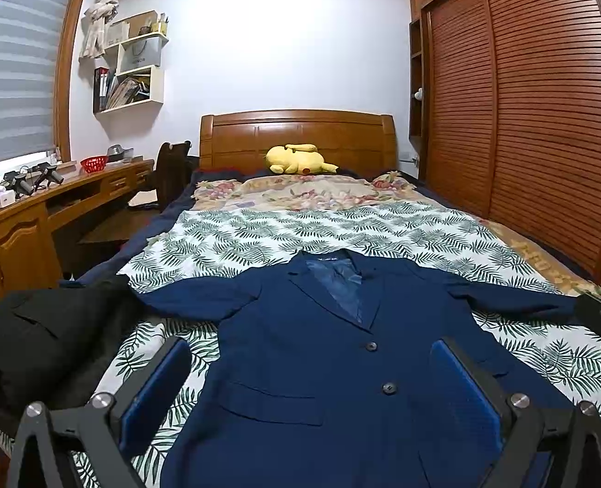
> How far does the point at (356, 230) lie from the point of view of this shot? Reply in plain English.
Approximately 3.2 feet.
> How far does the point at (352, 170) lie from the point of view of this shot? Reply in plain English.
The depth is 6.2 feet.
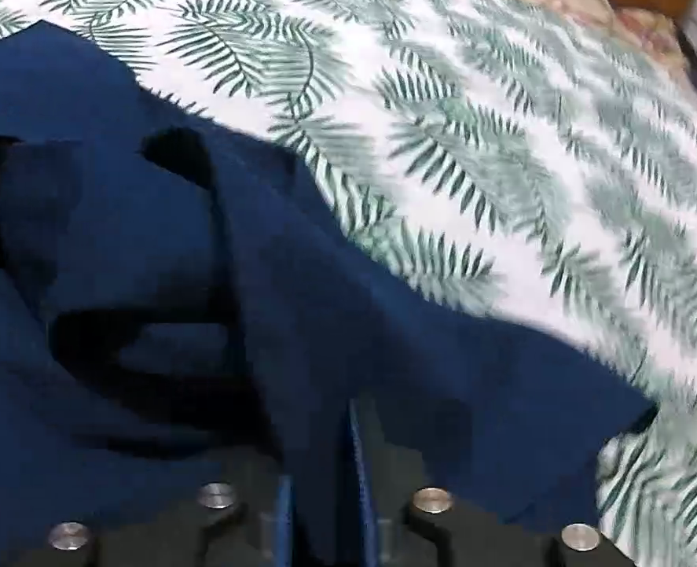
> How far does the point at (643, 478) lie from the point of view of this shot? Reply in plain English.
Approximately 0.8 feet.
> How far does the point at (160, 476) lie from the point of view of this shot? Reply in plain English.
The depth is 0.5 feet.
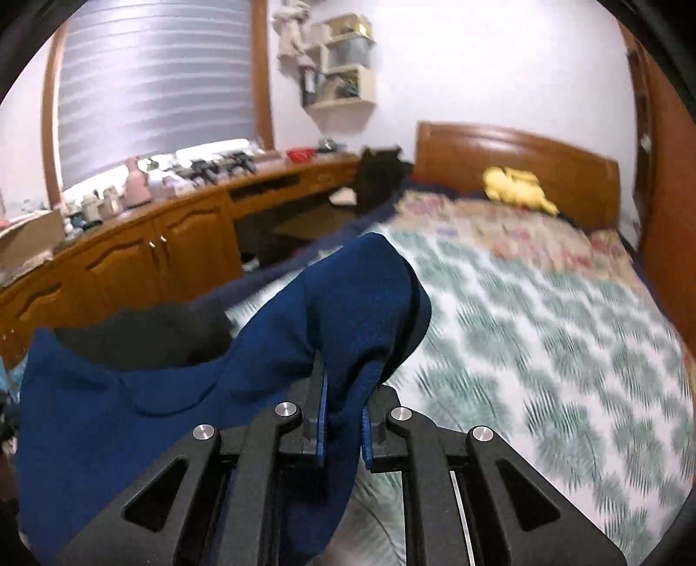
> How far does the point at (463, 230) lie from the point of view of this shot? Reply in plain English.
Approximately 3.5 feet.
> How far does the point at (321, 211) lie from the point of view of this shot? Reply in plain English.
The depth is 5.2 feet.
